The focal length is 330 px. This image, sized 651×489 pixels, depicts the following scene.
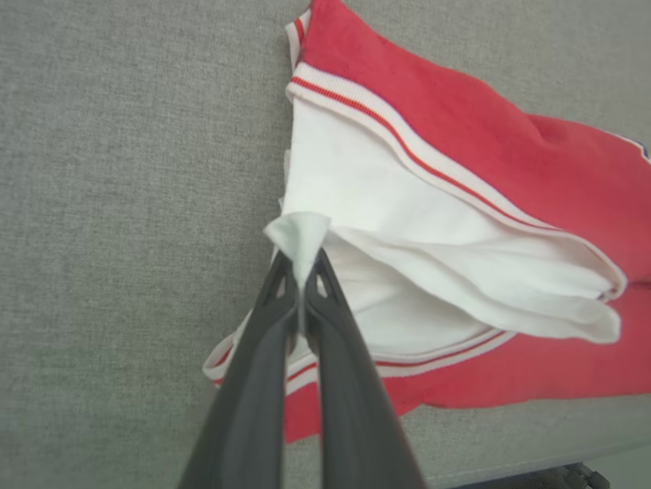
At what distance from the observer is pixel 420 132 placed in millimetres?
158

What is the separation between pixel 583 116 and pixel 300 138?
19.6 centimetres

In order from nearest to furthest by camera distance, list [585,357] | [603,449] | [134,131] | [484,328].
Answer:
[134,131]
[484,328]
[585,357]
[603,449]

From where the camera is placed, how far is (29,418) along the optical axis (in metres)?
0.102

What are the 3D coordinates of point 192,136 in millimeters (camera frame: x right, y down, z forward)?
(-55, -44, 129)

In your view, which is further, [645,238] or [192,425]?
[645,238]

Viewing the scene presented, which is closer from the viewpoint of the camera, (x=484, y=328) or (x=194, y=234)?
(x=194, y=234)

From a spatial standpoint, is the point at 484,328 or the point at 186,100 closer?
the point at 186,100

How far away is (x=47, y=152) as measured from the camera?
0.109 meters

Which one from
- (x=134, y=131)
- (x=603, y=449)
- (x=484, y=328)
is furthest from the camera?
(x=603, y=449)

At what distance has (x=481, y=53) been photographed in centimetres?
19.4

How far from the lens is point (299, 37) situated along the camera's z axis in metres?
0.146

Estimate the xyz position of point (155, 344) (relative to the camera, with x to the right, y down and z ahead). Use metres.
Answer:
(-0.064, 0.038, 0.119)

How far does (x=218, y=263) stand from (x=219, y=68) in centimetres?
8.5

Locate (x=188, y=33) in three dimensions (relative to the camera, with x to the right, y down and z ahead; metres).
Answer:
(-0.059, -0.092, 0.133)

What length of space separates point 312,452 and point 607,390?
0.178m

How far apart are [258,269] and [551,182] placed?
0.537 feet

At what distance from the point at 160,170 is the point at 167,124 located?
0.020m

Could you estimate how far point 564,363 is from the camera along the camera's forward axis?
0.616 ft

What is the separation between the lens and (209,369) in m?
0.123

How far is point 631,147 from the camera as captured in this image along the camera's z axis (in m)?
0.205

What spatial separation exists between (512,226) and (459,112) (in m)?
0.062

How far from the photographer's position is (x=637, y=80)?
0.253m
